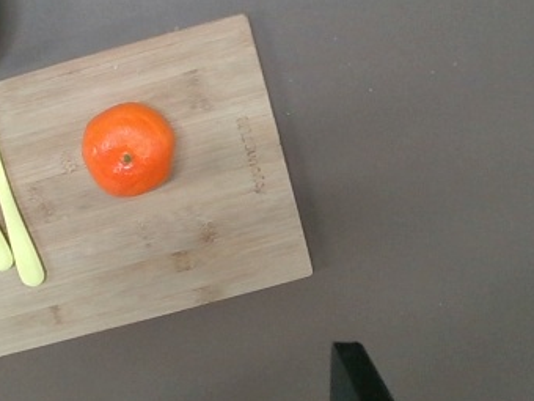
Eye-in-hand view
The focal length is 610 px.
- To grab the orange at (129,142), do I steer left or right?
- Left, as far as I can tell.
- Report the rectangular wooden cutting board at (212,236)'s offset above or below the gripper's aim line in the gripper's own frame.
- Move the gripper 6.7 centimeters down.
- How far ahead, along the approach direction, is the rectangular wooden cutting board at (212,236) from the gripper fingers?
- 36.8 centimeters ahead.
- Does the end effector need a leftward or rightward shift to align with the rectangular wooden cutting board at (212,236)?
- right
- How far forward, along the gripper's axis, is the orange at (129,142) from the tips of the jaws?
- 30.9 centimeters from the fingertips.
